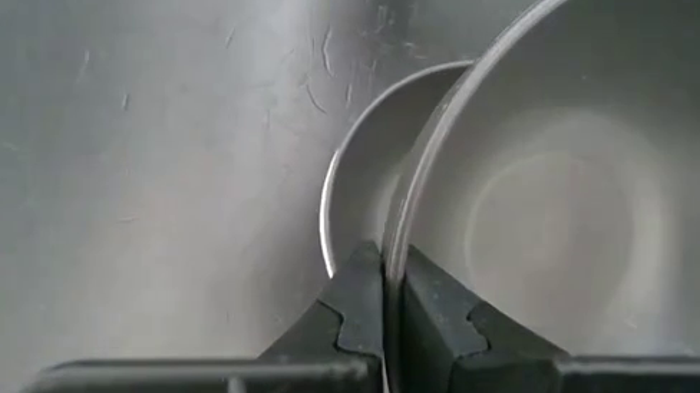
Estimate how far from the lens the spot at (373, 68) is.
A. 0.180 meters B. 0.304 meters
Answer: B
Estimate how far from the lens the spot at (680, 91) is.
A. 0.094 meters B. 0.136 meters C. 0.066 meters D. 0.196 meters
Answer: B
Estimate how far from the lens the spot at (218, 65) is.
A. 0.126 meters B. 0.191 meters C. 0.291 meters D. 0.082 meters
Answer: C
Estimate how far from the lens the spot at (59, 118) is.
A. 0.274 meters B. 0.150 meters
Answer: A
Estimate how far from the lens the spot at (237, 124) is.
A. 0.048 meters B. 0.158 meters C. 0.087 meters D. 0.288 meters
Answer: D
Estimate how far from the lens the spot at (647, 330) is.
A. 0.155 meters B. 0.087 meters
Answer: A
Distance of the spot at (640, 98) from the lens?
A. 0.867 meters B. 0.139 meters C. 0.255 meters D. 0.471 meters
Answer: B
